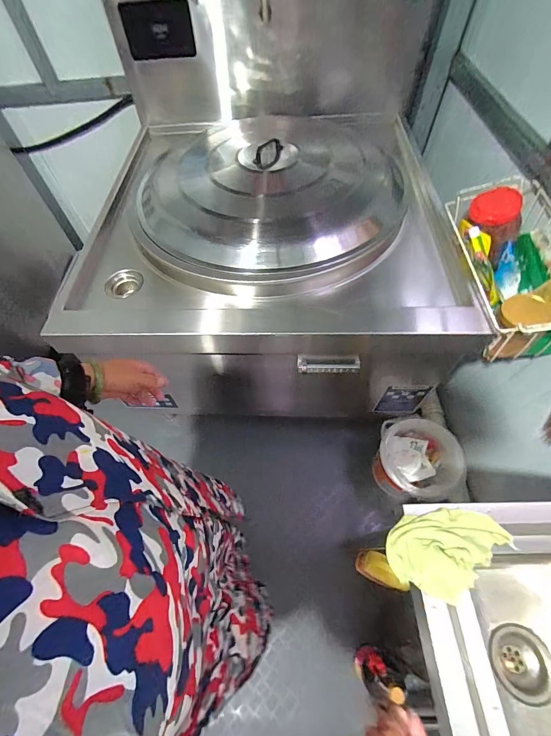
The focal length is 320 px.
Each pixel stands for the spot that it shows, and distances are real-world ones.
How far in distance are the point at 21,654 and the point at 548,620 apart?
96.3 centimetres

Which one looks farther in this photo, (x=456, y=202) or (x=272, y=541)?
(x=272, y=541)

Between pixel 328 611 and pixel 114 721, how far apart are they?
1.116 m

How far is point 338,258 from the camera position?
2.752ft

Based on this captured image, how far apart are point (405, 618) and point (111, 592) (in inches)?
42.89

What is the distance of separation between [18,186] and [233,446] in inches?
55.92

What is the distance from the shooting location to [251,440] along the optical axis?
1.360m

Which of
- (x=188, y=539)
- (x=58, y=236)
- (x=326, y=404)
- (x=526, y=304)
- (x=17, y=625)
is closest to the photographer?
(x=17, y=625)

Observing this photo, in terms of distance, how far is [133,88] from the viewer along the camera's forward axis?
4.063 feet

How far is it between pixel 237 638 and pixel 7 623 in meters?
0.526

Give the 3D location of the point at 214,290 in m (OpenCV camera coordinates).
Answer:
(-0.169, -0.206, 0.848)

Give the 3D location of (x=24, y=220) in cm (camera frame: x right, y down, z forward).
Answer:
(-110.4, -64.3, 134.1)

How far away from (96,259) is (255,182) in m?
0.528

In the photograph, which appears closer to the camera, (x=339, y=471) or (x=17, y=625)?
(x=17, y=625)

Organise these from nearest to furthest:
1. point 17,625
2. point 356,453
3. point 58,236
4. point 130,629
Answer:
point 17,625 → point 130,629 → point 356,453 → point 58,236

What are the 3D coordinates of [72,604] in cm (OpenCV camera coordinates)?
(-11.3, 13.0, 16.8)

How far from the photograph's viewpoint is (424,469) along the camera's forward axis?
1139mm

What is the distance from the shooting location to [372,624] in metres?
0.988

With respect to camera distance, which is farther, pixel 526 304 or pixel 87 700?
pixel 526 304

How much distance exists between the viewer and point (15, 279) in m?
1.567

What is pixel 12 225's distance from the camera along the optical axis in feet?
4.255

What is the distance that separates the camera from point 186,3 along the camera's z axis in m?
1.052

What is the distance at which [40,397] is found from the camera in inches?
9.72
